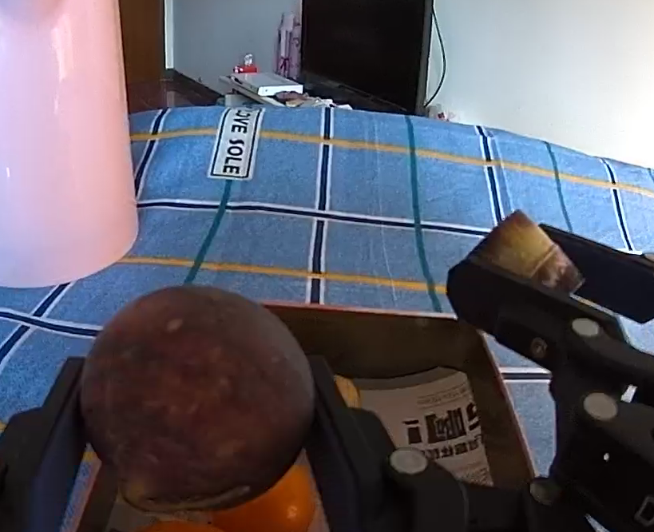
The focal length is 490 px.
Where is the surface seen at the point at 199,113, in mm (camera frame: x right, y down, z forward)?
(-113, -140, 419)

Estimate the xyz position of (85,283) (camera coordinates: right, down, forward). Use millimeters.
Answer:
(-148, 12, 275)

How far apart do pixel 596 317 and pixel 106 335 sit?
0.108 meters

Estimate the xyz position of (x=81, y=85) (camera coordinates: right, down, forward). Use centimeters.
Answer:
(-13.3, -10.3, 23.4)

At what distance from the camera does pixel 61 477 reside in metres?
0.076

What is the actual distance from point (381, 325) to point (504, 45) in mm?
1536

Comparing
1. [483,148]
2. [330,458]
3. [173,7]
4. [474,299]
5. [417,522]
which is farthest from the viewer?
[173,7]

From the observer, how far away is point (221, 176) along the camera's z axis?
1.277ft

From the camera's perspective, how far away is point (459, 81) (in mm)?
1636

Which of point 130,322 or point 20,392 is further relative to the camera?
point 20,392

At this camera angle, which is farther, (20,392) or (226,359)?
(20,392)

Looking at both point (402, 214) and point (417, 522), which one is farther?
point (402, 214)

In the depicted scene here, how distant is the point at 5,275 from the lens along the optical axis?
0.254 m

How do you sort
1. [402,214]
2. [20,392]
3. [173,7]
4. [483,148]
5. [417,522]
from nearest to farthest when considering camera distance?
[417,522], [20,392], [402,214], [483,148], [173,7]

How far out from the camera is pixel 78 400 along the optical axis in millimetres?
91

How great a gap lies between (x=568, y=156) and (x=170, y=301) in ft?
1.563

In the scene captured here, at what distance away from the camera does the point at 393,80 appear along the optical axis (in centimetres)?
167.8

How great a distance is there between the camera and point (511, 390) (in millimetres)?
249

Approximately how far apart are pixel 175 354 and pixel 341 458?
36 mm

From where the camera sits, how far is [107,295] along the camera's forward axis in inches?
10.59

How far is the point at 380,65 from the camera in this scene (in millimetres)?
1709

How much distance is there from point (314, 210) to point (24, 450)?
323mm

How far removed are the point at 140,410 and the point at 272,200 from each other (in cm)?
31.3
